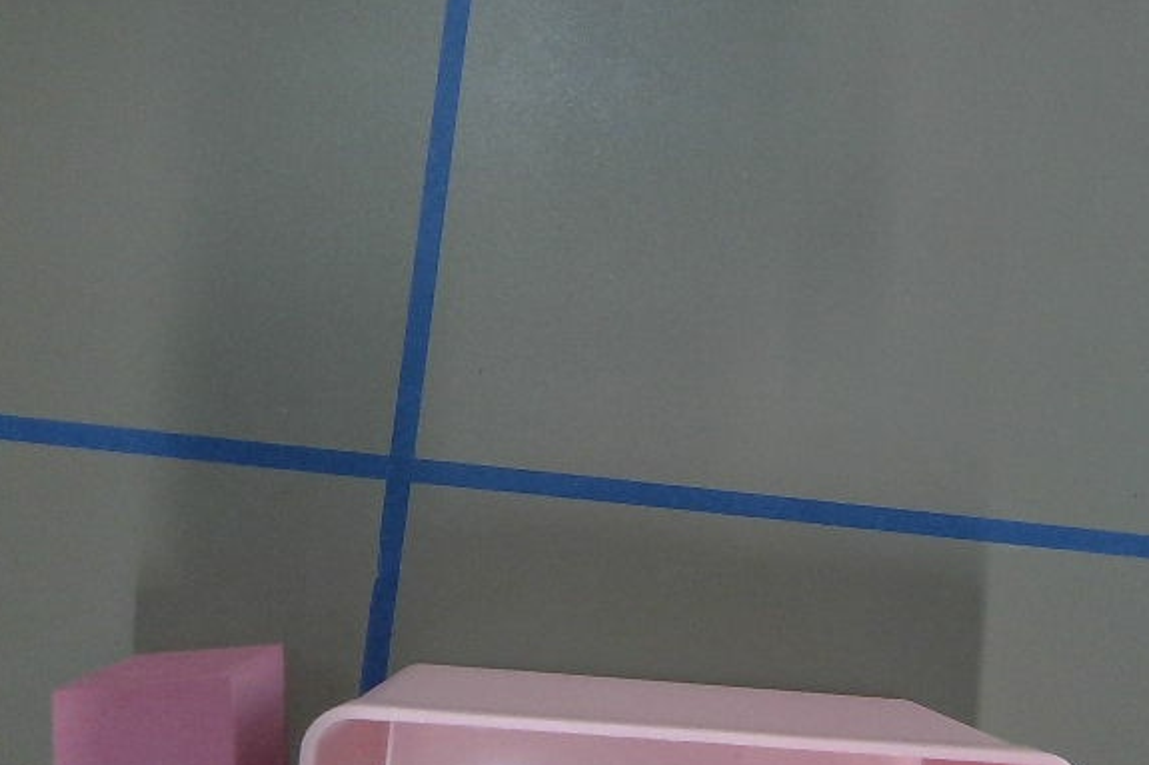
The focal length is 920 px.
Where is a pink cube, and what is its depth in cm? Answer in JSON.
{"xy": [170, 740], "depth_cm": 31.4}
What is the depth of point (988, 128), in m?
0.415
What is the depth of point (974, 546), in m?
0.406
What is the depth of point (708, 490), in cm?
39.6
